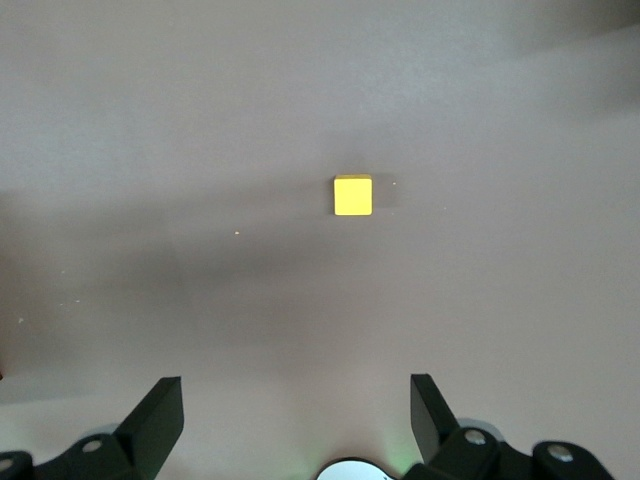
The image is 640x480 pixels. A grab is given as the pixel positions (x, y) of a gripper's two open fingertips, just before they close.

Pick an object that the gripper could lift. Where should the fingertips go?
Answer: [[329, 193], [377, 192]]

